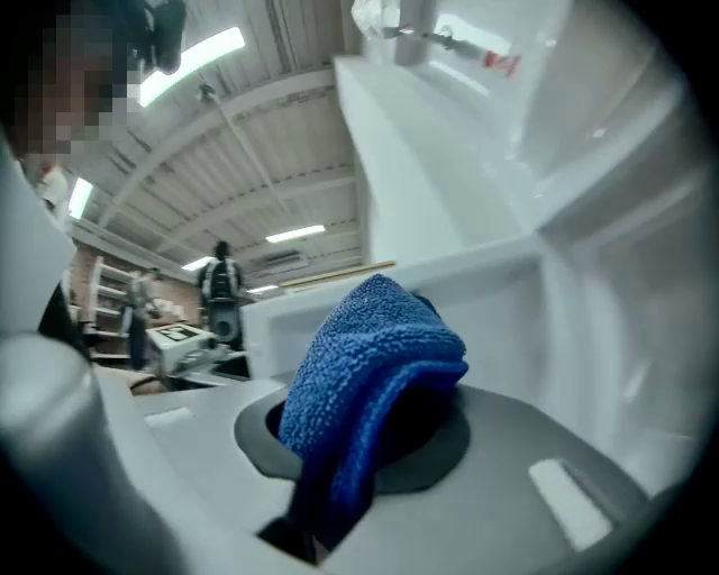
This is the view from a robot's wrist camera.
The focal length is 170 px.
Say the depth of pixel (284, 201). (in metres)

2.55 m

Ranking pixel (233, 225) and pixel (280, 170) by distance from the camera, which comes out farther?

Pixel (233, 225)

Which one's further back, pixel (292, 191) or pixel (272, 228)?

Pixel (272, 228)

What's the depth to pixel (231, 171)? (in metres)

1.80 m

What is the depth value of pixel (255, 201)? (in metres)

2.28 m

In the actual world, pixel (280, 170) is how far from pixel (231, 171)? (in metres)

0.70 m

